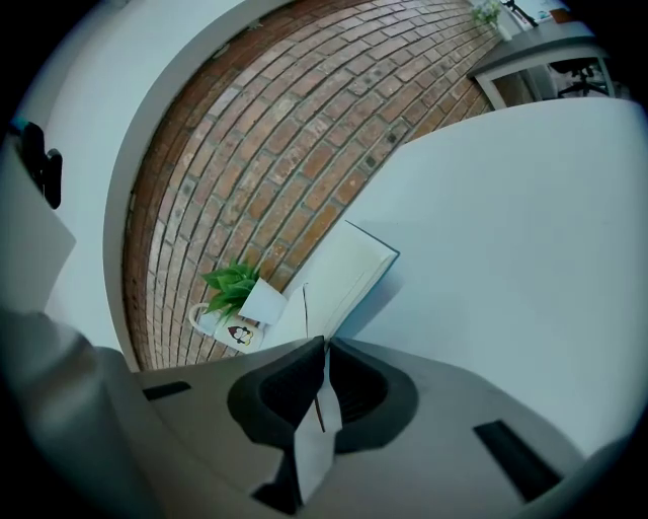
| which nearer the spot at (392, 233) vs the spot at (234, 249) | The spot at (392, 233). |
| depth at the spot at (307, 160) | 0.38 metres. |
| the spot at (426, 304)/the spot at (259, 298) closer to camera | The spot at (426, 304). |
| camera-to-spot at (419, 228) distance | 0.16 metres. |
| the spot at (427, 324) depth value | 0.09 metres. |
| line length the spot at (259, 298) to the spot at (307, 160) | 0.39 metres. |
| distance between the spot at (234, 249) and the spot at (419, 228) | 0.49 metres. |
